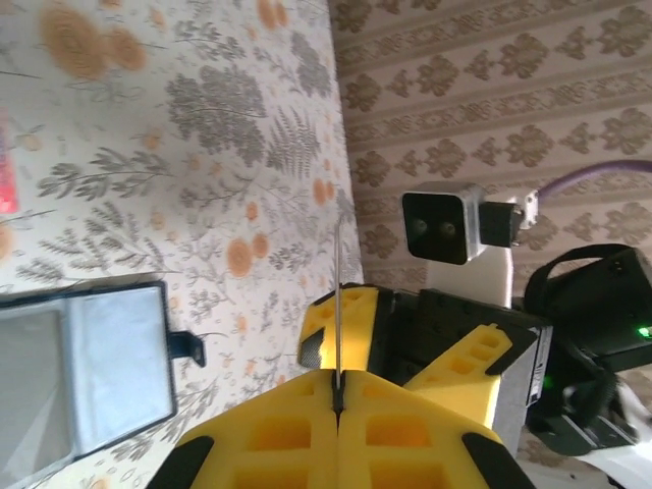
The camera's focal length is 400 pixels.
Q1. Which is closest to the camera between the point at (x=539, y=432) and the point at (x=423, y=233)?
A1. the point at (x=423, y=233)

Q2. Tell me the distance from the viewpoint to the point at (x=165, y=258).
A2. approximately 31.8 centimeters

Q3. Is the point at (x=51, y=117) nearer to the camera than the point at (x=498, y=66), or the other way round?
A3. the point at (x=51, y=117)

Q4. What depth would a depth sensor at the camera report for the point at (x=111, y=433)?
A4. approximately 25.5 centimeters

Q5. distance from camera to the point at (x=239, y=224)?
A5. approximately 40.9 centimeters

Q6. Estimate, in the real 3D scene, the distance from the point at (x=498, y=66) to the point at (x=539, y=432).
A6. approximately 55.9 centimeters

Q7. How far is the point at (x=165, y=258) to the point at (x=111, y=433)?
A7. approximately 12.9 centimeters

